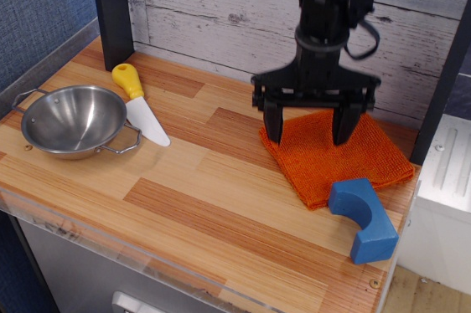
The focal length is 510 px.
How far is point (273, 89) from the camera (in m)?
0.427
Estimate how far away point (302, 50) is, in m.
0.388
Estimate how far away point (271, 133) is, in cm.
44.9
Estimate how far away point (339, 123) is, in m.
0.447
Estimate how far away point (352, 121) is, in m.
0.430
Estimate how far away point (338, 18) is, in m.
0.355
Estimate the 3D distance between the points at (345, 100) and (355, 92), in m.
0.011
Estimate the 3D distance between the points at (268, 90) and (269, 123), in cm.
3.0
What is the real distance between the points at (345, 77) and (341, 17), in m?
0.068
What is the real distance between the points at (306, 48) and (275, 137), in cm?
10.1
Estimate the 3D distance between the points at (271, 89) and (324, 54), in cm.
6.5
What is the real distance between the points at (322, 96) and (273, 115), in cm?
4.3
